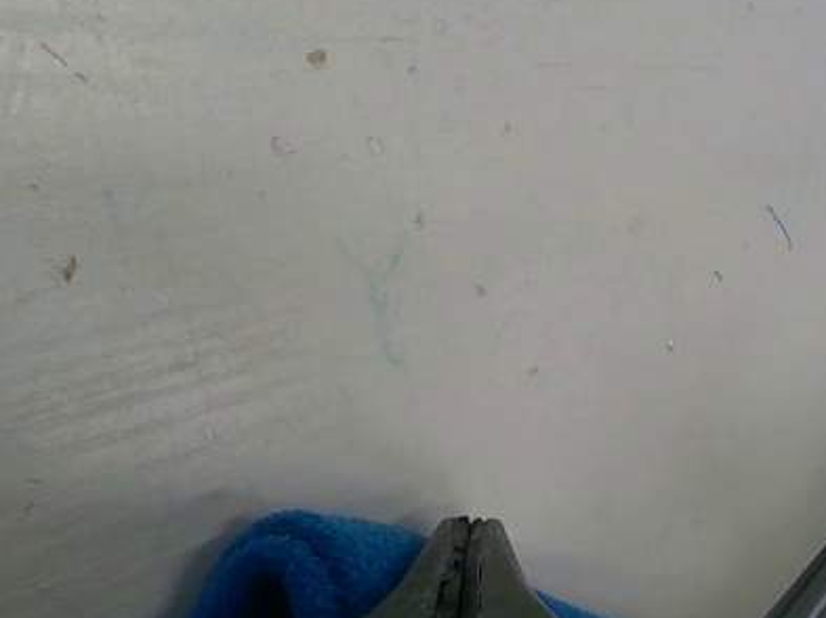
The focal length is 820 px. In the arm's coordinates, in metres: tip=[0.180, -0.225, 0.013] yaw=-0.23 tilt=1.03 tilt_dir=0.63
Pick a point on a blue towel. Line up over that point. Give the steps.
Blue towel: at (301, 577)
Spot straight below the gripper: (432, 519)
Error right in the image ≈ -0.042 m
Error up in the image ≈ 0.005 m, ignoring height (the point only appears below the landing spot because of the viewpoint)
Image right, in the arm's axes = (cos(yaw), sin(yaw)) = (cos(-0.23), sin(-0.23)) = (0.974, -0.228)
Image up, in the arm's axes = (-sin(yaw), cos(yaw)) = (0.228, 0.974)
Move = error right × image right + error up × image up = -0.042 × (0.974, -0.228) + 0.005 × (0.228, 0.974) = (-0.040, 0.014) m
Goal = tip + move = (0.180, -0.225) + (-0.040, 0.014) = (0.140, -0.211) m
Length of the move = √((-0.040)² + 0.014²) = 0.042 m
Lined up already (within 0.02 m)? 0.042 ≥ 0.02, so no
